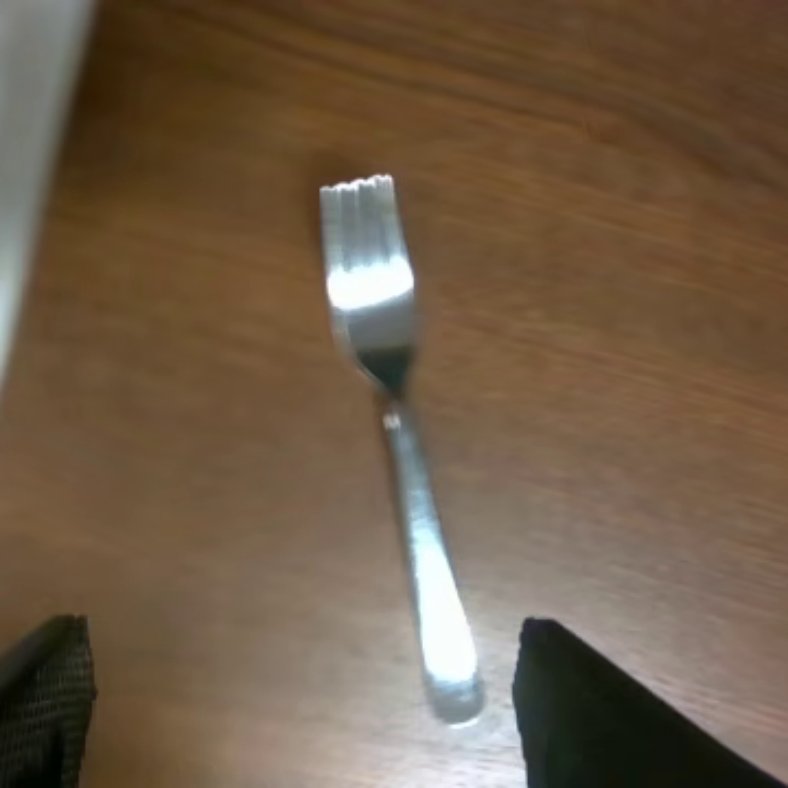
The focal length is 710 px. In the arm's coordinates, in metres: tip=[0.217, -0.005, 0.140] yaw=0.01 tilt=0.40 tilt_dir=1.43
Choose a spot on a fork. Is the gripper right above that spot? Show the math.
Fork: at (362, 233)
Where the gripper would land: (269, 478)
Gap right in the picture ~ 0.031 m
Gap up in the picture ~ 0.084 m
Picture right, in the arm's axes = (cos(yaw), sin(yaw)) = (cos(0.01), sin(0.01)) = (1.000, 0.010)
Picture up, in the arm's axes = (-sin(yaw), cos(yaw)) = (-0.010, 1.000)
Move = gap right * picture right + gap up * picture up = 0.031 * (1.000, 0.010) + 0.084 * (-0.010, 1.000) = (0.030, 0.084) m
New position = tip + move = (0.217, -0.005) + (0.030, 0.084) = (0.247, 0.079) m
Length of the move = sqrt(0.030**2 + 0.084**2) = 0.089 m
Lined up (within 0.02 m)? 0.089 >= 0.02, so no
